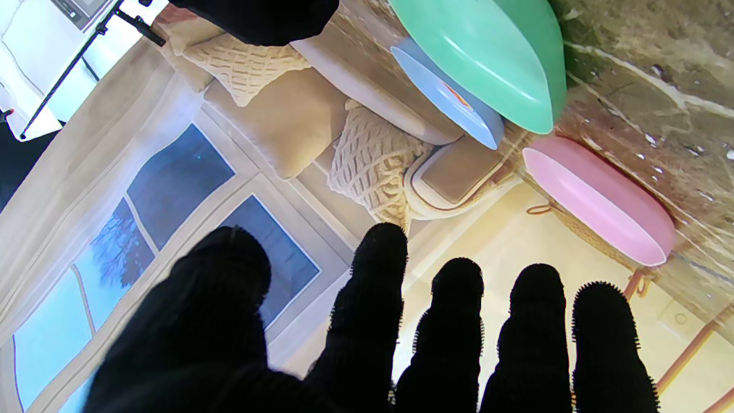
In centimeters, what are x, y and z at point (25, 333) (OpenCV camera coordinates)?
(-69.5, 26.1, 86.8)

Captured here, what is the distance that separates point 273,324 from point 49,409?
0.487 meters

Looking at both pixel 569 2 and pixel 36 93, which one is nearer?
pixel 569 2

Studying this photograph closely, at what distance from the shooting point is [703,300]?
0.366 m

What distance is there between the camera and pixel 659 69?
0.141m

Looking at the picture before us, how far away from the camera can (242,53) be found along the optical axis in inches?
35.89

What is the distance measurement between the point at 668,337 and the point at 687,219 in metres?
0.387

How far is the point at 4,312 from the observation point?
90.6cm

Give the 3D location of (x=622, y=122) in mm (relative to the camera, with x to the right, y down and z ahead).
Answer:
(134, -44, 196)

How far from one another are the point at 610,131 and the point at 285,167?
61.8 centimetres

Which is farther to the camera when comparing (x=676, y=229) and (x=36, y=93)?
(x=36, y=93)

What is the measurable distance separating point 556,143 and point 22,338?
3.526 ft

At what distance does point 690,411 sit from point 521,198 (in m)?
0.364

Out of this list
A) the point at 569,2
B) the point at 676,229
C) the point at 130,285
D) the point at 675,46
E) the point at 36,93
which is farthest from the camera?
the point at 36,93

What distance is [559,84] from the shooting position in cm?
18.3

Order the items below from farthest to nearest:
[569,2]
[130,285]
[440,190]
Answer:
[130,285]
[440,190]
[569,2]

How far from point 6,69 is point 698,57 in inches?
89.12

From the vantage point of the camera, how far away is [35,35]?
171.3 centimetres

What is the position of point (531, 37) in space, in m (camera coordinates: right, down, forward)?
(0.066, -0.068, 0.154)

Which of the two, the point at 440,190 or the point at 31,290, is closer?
the point at 440,190

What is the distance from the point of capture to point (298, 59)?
867 millimetres

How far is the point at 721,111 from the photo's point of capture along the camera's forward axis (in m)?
0.132

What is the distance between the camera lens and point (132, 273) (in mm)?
805
